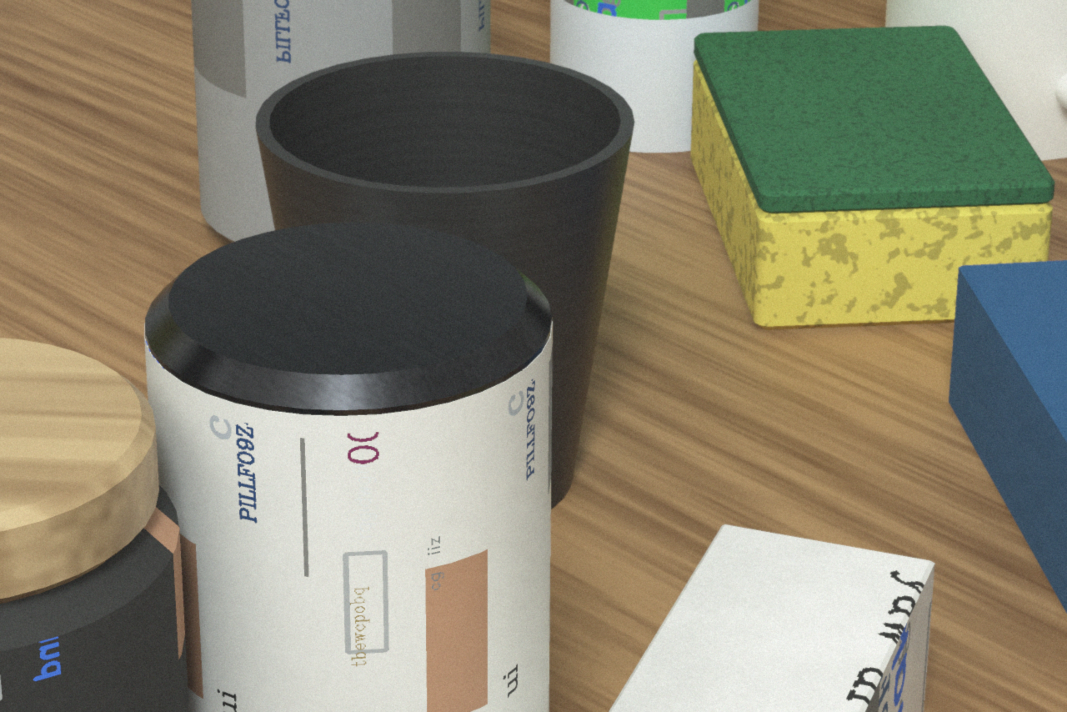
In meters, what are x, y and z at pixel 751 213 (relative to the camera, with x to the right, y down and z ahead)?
(0.054, -0.036, 0.758)

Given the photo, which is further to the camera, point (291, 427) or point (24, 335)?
point (24, 335)

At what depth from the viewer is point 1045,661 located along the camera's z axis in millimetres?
622

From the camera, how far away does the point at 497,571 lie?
0.489 m

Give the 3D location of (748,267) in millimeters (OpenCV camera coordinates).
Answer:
(54, -22, 766)

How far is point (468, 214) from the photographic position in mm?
620

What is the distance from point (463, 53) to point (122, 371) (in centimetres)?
12.1

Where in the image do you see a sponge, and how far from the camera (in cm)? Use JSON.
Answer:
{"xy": [860, 172], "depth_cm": 75.4}

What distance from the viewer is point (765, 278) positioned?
0.753 metres

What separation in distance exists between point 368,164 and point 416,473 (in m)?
0.228

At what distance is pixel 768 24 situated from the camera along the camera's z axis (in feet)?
3.150

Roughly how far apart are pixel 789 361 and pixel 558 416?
101mm

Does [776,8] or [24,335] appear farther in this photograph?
[776,8]

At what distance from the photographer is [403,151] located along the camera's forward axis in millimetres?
693

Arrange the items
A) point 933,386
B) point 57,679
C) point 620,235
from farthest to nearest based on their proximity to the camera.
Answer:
point 620,235 → point 933,386 → point 57,679

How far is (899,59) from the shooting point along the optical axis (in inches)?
32.48

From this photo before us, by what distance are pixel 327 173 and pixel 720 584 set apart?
124mm

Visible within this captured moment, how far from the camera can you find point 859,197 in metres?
0.745
